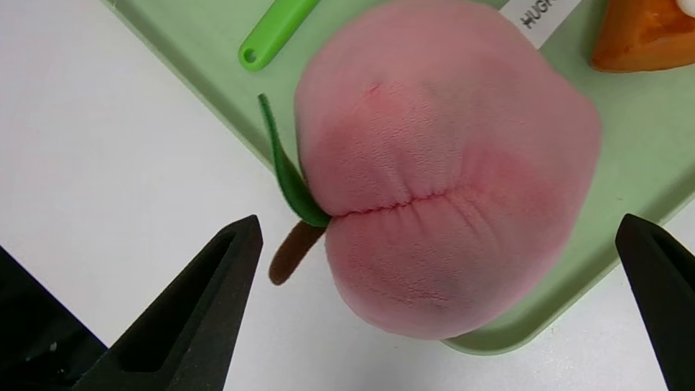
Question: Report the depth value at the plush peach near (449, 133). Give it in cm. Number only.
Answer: 14

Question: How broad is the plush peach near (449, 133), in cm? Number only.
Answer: 11

